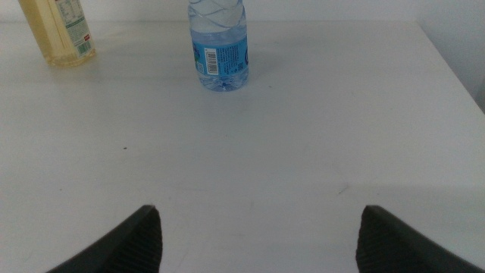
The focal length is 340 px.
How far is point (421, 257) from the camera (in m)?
0.081
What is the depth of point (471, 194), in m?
0.276
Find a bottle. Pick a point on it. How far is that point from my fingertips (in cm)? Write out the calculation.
Where the fingertips would meet: pixel (261, 227), depth ~ 11.9 cm
Bottle: pixel (216, 15), depth ~ 36.5 cm
Ahead = object depth - fingertip depth = 36.5 - 11.9 = 24.6 cm
Right of the fingertips ~ -3.5 cm
Down from the fingertips ~ -15.9 cm
Distance = sqrt(ahead**2 + right**2 + down**2) = sqrt(24.6**2 + (-3.5)**2 + (-15.9)**2) = 29.5 cm
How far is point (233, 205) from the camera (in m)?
0.280
